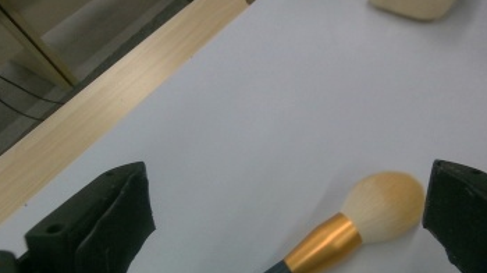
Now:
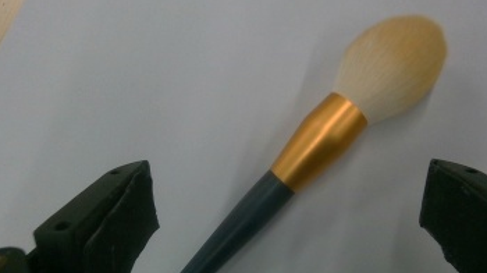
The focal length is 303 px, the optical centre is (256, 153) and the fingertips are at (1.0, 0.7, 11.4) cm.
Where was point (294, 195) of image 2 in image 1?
out of view
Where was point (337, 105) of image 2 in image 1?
[341, 222]
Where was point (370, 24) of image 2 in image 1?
[372, 172]
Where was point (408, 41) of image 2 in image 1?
[395, 189]
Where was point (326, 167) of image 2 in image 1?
[326, 268]
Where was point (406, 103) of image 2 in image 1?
[393, 232]
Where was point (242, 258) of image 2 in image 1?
out of view
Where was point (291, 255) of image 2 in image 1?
out of view
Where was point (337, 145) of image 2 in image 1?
[337, 252]
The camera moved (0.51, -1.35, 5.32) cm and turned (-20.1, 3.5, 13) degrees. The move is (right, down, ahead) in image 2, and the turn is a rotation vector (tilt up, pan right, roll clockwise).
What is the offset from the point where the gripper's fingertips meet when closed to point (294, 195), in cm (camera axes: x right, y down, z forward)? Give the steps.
In image 1: out of view, so can't triangulate
Depth ≈ 15.3 cm
Right of the camera = (x − centre x) × depth ÷ focal length = (294 − 256) × 15.3 ÷ 303 = 1.9 cm
Down from the camera = (y − centre y) × depth ÷ focal length = (195 − 153) × 15.3 ÷ 303 = 2.1 cm
Offset = (right, down, depth) − fingertips = (1.9, 2.1, 15.3) − (1.0, 0.7, 11.4) = (0.9, 1.4, 3.9) cm
Between the fingers? no
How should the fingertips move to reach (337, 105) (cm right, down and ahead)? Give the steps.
In image 1: (341, 222)
Lens distortion: small
With the camera's turn undone = (341, 222) rotated by (20.1, -3.5, -13) degrees = (322, 97)
Disparity in x = 322 − 337 = -15 px
Pixels from centre = 322 − 256 = 66 px
Depth = (focal length × move right − pixels from centre × move ahead) ÷ disparity = (303 × 0.51 − 66 × 5.32) ÷ (-15) = (154.53 − 351.12) ÷ (-15) = -196.59 ÷ (-15) = 13.1 cm
Right of the camera = (x − centre x) × depth ÷ focal length = (337 − 256) × 13.1 ÷ 303 = 3.5 cm
Down from the camera = (y − centre y) × depth ÷ focal length = (105 − 153) × 13.1 ÷ 303 = -2.1 cm
Offset = (right, down, depth) − fingertips = (3.5, -2.1, 13.1) − (1.0, 0.7, 11.4) = (2.5, -2.8, 1.7) cm
Between the fingers? no
